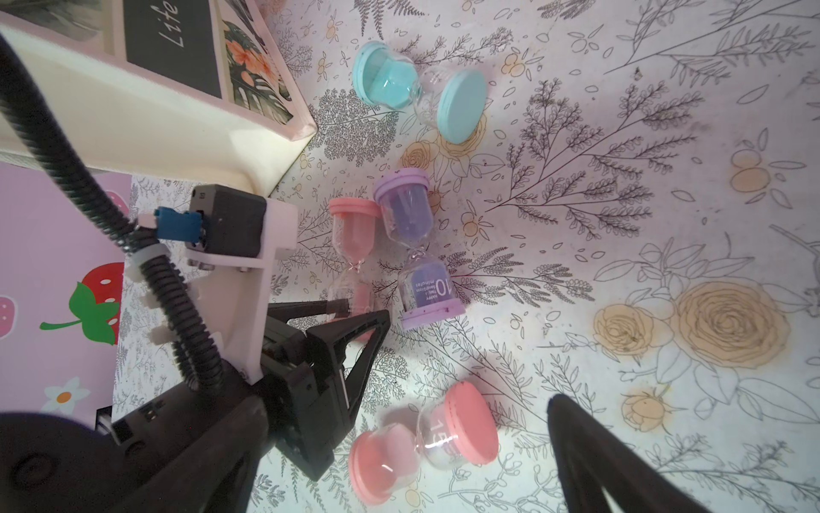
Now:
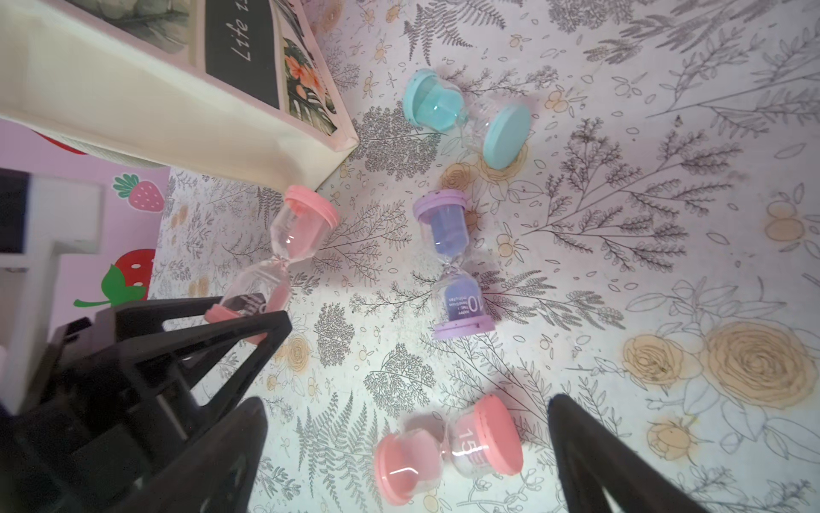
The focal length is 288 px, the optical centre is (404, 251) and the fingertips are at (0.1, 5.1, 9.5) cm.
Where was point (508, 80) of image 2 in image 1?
[462, 47]
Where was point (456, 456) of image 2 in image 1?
[429, 449]
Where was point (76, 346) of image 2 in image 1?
out of view
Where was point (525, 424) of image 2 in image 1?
[500, 408]
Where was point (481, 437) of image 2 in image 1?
[451, 427]
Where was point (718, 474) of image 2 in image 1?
[693, 441]
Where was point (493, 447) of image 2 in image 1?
[463, 436]
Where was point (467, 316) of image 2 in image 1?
[435, 301]
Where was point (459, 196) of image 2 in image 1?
[420, 175]
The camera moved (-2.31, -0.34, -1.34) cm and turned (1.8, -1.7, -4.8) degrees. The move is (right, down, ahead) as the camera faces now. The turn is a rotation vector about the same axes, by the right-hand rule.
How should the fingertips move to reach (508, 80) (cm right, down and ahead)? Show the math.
In image 1: (462, 47)
Lens distortion: small
Corrected for the turn = (462, 47) rotated by (-1.8, 1.7, 4.8) degrees = (486, 65)
Parallax in x = 486 - 508 = -22 px
Pixels from centre = 486 - 404 = 82 px
Depth = (focal length · move right - pixels from centre · move ahead) / parallax = (288 · (-2.31) - 82 · (-1.34)) / (-22) = (-665.28 - (-109.88)) / (-22) = -555.4 / (-22) = 25.2 cm
Right of the camera ≈ 9.1 cm
Down from the camera ≈ -14.0 cm
From the fingertips = (right, down, depth) - fingertips = (9.1, -14.0, 25.2) - (0.1, 5.1, 9.5) = (9.0, -19.1, 15.7) cm
Would closing now pinch that exact spot? no
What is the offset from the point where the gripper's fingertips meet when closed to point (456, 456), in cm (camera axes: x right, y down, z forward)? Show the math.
In image 1: (429, 449)
Lens distortion: small
Corrected for the turn = (429, 449) rotated by (-1.8, 1.7, 4.8) degrees = (421, 465)
Parallax in x = 421 - 456 = -35 px
Pixels from centre = 421 - 404 = 17 px
Depth = (focal length · move right - pixels from centre · move ahead) / parallax = (288 · (-2.31) - 17 · (-1.34)) / (-35) = (-665.28 - (-22.78)) / (-35) = -642.5 / (-35) = 18.4 cm
Right of the camera ≈ 3.3 cm
Down from the camera ≈ 12.3 cm
From the fingertips = (right, down, depth) - fingertips = (3.3, 12.3, 18.4) - (0.1, 5.1, 9.5) = (3.2, 7.2, 8.9) cm
Would closing now pinch that exact spot? no
